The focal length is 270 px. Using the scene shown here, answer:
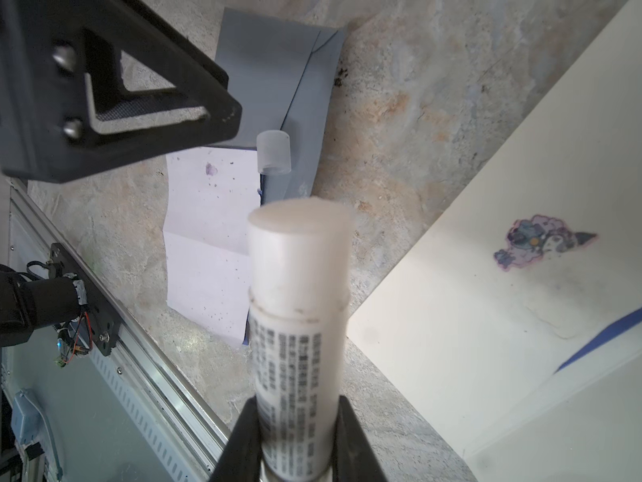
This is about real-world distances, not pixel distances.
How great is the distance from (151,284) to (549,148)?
0.370 metres

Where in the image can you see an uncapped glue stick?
(298, 292)

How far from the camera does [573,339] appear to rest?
154 millimetres

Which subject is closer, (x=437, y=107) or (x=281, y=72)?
(x=437, y=107)

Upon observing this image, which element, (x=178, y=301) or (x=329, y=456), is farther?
(x=178, y=301)

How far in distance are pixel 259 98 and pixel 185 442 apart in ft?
1.183

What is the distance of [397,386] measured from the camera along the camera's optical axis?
193mm

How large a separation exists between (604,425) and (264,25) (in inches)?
12.65

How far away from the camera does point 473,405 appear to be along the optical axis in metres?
0.174

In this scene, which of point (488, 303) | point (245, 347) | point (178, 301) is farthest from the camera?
point (178, 301)

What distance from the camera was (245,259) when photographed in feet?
0.800

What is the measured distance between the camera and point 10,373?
1.867 ft

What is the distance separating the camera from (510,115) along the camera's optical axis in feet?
0.534

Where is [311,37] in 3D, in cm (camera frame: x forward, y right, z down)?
(20.6, -0.9, -13.7)

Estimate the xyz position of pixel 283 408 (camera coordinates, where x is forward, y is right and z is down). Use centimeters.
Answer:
(6.5, -1.0, 3.9)

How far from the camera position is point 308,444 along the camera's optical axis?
0.064 metres

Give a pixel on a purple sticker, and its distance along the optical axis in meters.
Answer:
[539, 244], 0.159 meters

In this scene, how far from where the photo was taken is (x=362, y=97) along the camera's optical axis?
7.62 inches

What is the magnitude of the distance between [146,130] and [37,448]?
2.750 feet
